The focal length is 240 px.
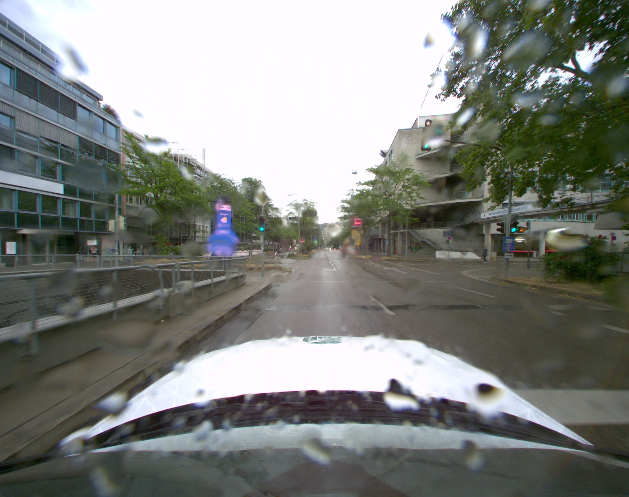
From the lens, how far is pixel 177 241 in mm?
39092

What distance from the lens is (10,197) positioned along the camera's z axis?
18083mm

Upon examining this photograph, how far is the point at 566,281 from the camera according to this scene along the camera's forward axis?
922 cm

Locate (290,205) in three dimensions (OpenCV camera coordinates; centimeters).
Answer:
(-560, -799, 4588)

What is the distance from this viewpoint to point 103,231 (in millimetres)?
25423

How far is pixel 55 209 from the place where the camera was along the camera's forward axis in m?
25.5

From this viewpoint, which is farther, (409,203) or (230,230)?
(409,203)

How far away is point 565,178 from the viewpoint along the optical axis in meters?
13.3

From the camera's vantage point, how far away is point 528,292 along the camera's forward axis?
8.40 m

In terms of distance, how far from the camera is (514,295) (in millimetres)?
7795

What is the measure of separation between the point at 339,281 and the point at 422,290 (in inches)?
155

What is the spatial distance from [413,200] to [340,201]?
1355cm

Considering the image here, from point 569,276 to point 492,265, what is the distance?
1552cm

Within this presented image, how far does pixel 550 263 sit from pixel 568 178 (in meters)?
9.55

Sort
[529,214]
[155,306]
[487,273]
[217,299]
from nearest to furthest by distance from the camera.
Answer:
[155,306] → [217,299] → [487,273] → [529,214]

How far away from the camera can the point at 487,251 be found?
2647 centimetres

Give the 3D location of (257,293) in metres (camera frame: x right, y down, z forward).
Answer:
(-2.06, 1.53, 7.92)

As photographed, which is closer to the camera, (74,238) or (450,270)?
(450,270)

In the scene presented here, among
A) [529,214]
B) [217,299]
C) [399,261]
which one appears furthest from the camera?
[399,261]

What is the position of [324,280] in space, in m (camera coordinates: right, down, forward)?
(0.26, 1.66, 11.74)

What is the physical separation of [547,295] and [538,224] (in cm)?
3332

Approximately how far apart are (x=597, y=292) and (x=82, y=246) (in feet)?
129

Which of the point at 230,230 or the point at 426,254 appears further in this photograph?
the point at 426,254
